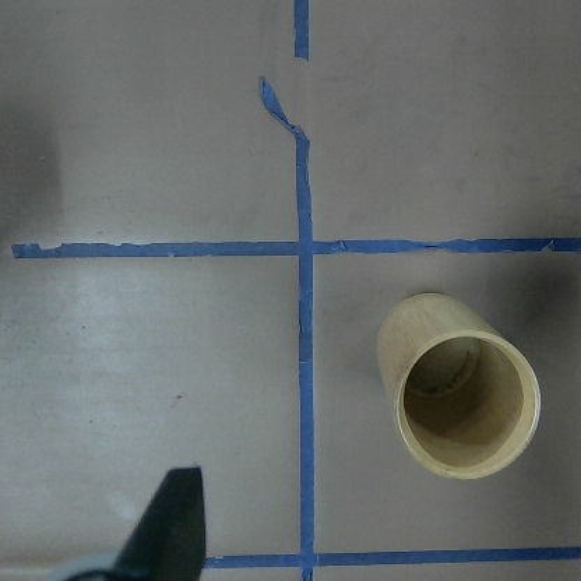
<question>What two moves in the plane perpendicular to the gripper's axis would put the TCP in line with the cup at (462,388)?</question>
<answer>Right by 7 cm, then down by 7 cm.</answer>
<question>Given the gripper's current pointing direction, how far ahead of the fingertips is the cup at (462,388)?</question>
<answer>29 cm.</answer>
